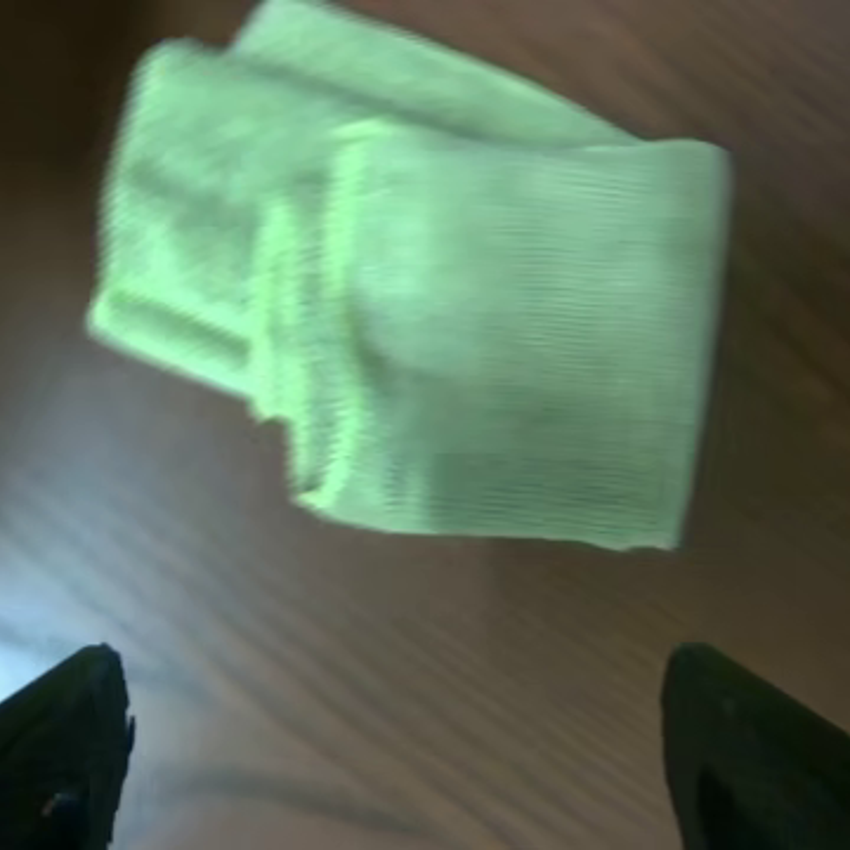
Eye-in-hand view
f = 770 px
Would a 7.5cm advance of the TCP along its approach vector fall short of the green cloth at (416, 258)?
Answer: Yes
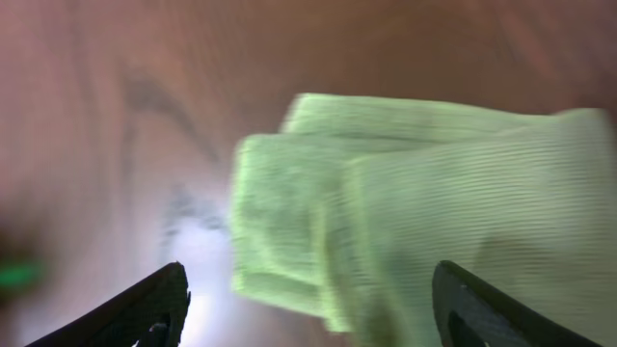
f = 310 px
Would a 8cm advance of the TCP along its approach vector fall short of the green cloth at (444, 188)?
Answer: No
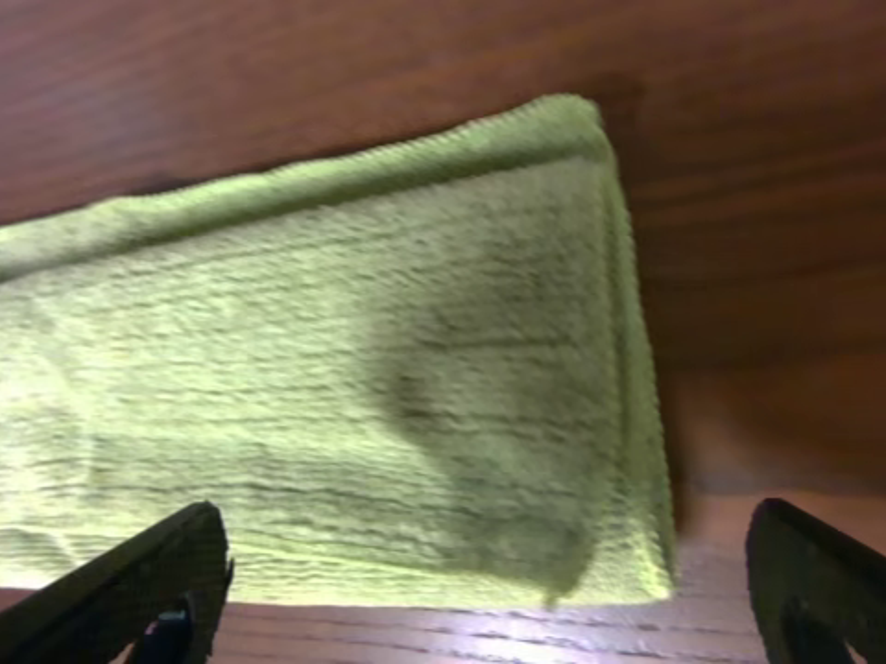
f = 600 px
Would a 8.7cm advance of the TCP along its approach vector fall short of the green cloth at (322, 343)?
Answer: No
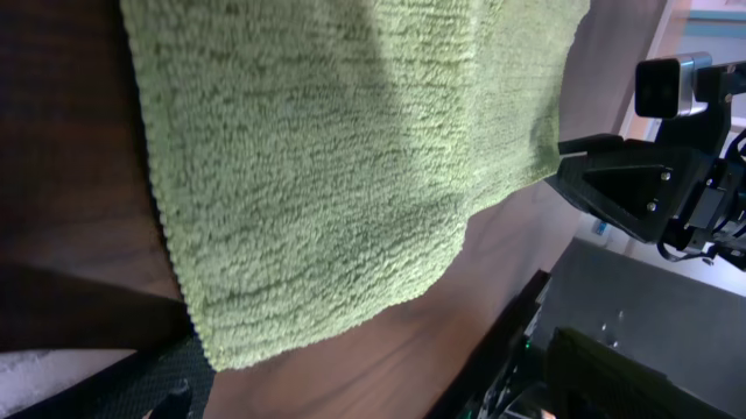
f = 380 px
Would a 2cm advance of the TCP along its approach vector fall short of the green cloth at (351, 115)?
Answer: Yes
